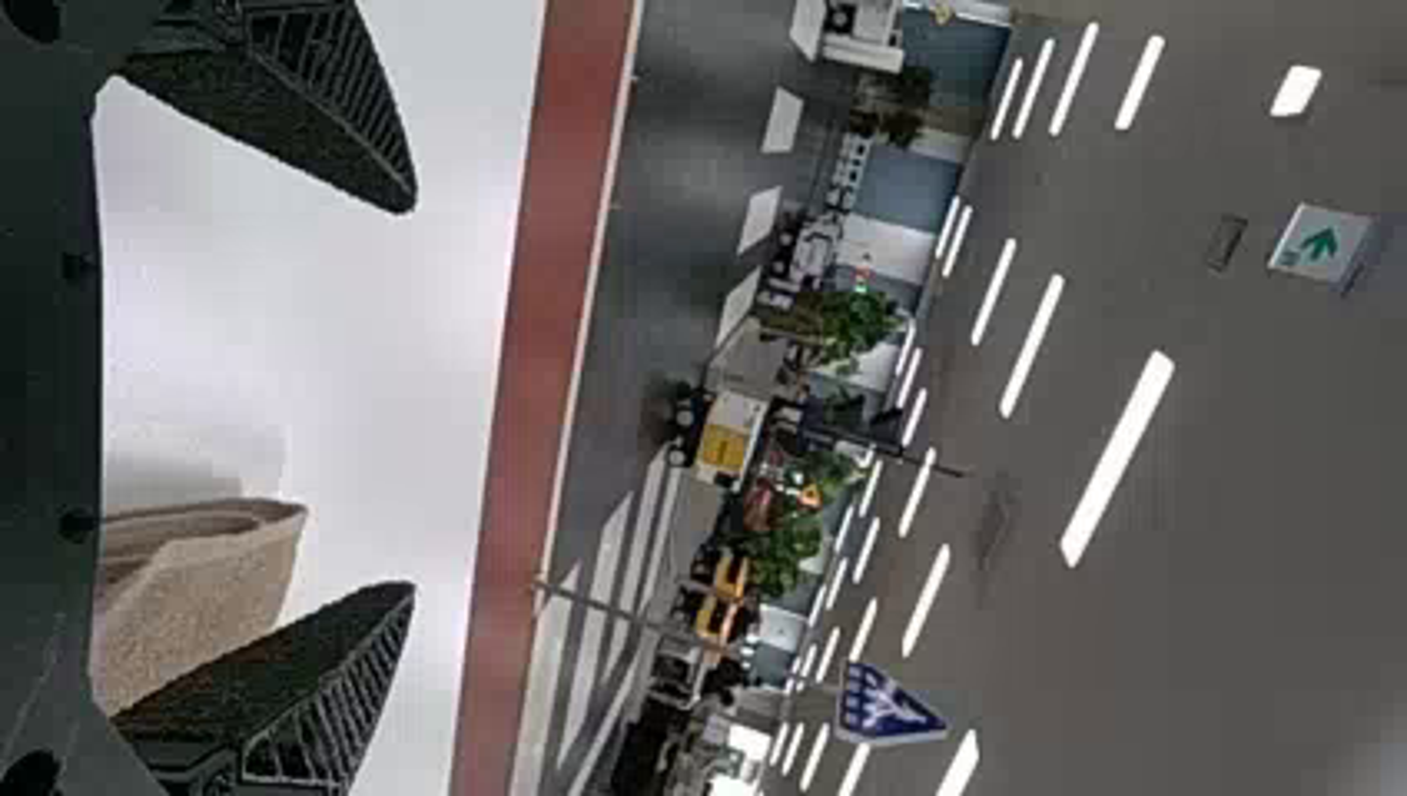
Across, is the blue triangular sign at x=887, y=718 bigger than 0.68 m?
no
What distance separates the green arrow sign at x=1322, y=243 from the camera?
Estimated at 2.40 m.
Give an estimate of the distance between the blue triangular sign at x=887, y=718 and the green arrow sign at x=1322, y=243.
2.28 m
